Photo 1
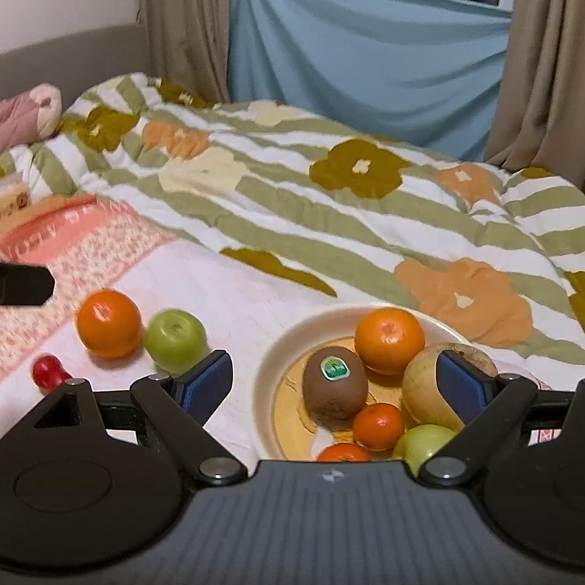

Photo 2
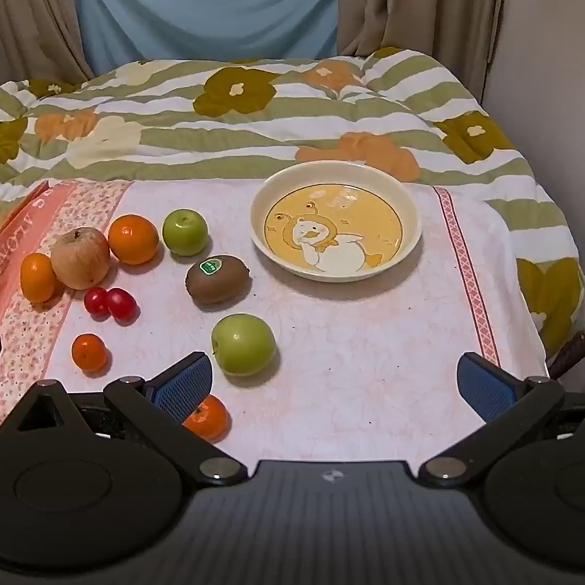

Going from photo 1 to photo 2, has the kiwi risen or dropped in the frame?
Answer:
risen
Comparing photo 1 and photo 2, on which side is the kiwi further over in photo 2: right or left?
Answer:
left
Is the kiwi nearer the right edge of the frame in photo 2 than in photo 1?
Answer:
no
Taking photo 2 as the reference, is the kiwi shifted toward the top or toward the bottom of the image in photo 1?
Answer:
toward the bottom
